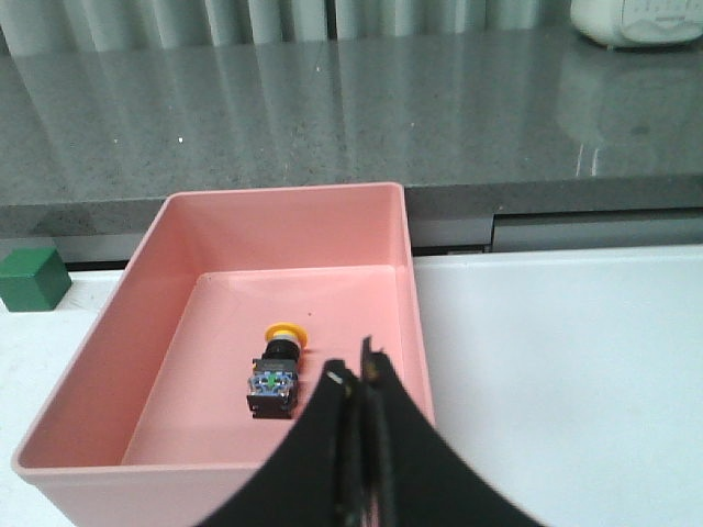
1. If we only count the gripper's forward direction, how far is the button seen at (x=277, y=372) from the fingertips in cm? Number only.
27.6
2. How far is the button seen at (x=277, y=372) displaced sideways from the gripper fingers in cm? Number only. Count right as positive.
-6.2
